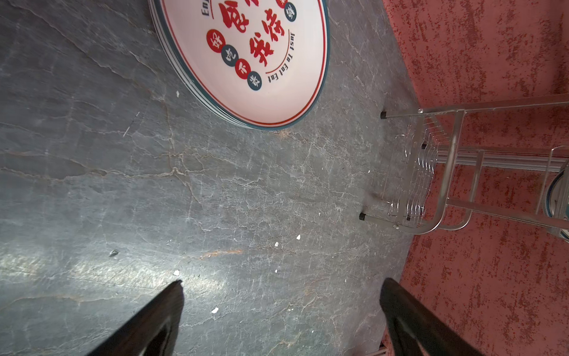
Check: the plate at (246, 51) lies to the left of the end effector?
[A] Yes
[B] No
[A]
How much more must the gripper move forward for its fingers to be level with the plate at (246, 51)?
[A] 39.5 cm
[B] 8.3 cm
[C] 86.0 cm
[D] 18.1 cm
[D]
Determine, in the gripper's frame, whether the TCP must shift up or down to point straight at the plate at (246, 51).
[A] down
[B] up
[B]
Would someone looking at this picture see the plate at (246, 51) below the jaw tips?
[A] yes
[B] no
[B]
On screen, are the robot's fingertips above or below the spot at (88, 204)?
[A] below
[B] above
[A]
